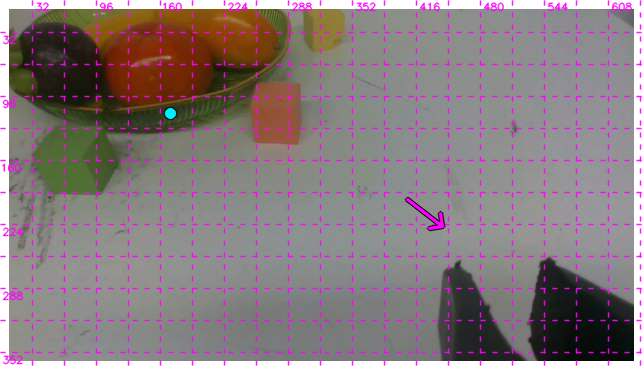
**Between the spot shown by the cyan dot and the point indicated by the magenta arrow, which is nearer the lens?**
point indicated by the magenta arrow

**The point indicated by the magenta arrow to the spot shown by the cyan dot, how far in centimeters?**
22.0

